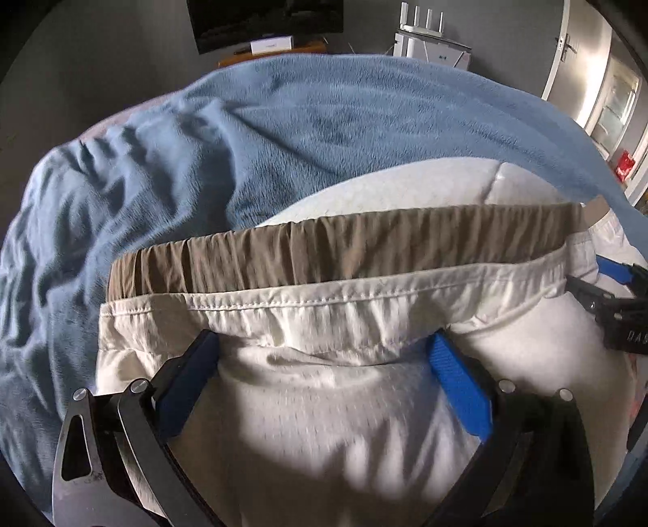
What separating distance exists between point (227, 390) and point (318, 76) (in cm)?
36.1

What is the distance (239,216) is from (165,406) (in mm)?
155

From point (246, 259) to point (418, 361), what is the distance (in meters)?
0.091

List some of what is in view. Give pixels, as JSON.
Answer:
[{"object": "white router", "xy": [421, 30]}]

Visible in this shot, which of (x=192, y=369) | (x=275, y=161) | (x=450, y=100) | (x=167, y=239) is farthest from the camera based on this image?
(x=450, y=100)

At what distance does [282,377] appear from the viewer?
10.1cm

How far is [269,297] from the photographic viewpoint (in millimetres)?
96

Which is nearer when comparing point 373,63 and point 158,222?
point 158,222

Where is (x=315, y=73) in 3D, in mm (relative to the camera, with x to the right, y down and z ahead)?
(-10, -263, 269)

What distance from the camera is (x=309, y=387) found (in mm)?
97

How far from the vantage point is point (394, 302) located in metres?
0.093

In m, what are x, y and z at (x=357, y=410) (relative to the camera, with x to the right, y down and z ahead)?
(0.014, 0.059, 0.087)

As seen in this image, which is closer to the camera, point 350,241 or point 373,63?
point 350,241

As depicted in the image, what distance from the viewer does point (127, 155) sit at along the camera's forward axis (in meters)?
0.223

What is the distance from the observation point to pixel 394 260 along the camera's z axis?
0.093m

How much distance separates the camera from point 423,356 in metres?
0.106

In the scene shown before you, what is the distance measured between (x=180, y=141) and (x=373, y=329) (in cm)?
28.2

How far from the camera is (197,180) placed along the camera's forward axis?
0.645 feet
